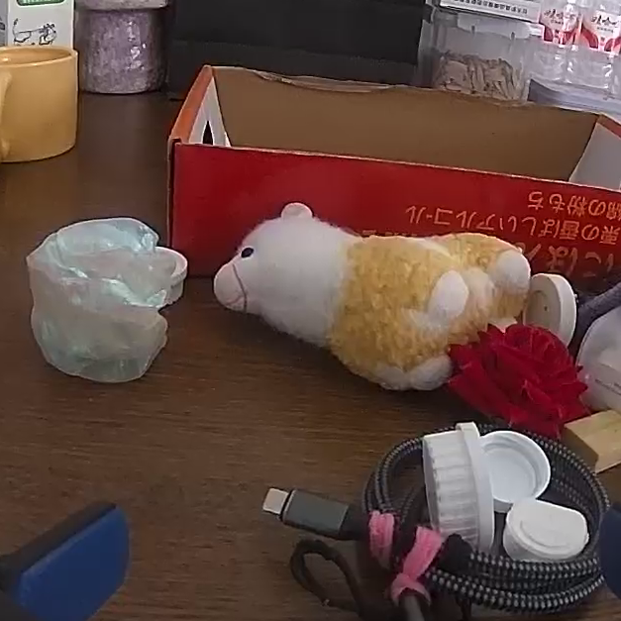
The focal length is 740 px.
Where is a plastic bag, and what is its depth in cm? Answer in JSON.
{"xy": [102, 279], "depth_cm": 26.5}
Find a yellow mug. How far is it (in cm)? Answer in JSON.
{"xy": [20, 92], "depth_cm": 47.6}
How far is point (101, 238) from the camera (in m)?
0.27
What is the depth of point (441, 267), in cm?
28.8
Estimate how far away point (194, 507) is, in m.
0.23
